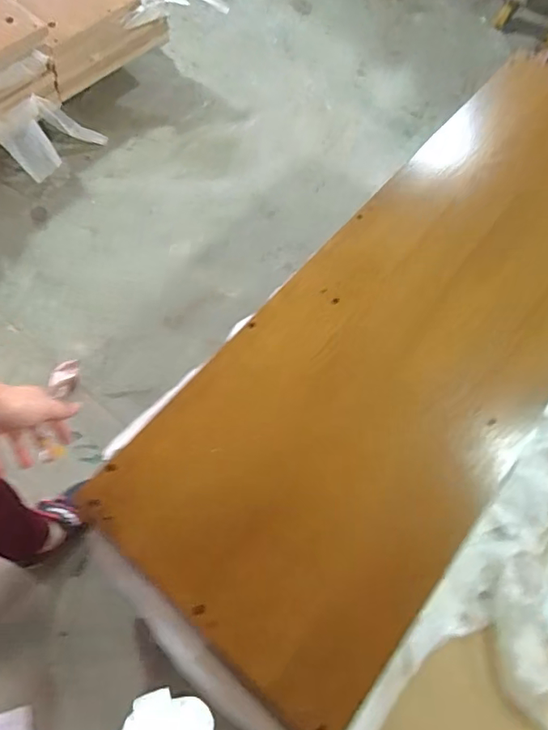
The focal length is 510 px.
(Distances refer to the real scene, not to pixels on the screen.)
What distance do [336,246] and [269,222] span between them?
69.9cm

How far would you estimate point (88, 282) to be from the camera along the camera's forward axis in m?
1.311

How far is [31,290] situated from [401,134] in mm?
1255

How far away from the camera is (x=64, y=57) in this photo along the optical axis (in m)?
1.250

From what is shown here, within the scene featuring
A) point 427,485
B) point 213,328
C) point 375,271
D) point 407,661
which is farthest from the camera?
point 213,328

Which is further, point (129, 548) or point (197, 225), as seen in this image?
point (197, 225)

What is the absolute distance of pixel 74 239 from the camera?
1.334m

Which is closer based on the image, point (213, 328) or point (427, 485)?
point (427, 485)

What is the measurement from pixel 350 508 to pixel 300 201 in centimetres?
106.2

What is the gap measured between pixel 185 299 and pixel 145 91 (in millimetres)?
722

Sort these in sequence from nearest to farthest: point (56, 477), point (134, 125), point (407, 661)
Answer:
point (407, 661) < point (56, 477) < point (134, 125)

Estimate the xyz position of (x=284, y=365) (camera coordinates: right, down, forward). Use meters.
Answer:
(0.013, -0.003, 0.725)

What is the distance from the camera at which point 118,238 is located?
1.357 meters

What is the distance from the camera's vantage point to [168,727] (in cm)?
43.9

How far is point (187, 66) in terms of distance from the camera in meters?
1.614

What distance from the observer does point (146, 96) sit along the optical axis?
4.929ft

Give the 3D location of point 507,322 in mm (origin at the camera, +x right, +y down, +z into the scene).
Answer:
(354, -69, 791)

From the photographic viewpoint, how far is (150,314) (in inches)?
51.36

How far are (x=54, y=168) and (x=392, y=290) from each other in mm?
1038

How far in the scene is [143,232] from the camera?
4.497 feet

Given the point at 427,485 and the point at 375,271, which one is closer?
the point at 427,485

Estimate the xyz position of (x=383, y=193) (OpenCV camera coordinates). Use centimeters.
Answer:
(18.1, -29.2, 84.5)

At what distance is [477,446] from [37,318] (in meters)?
1.056
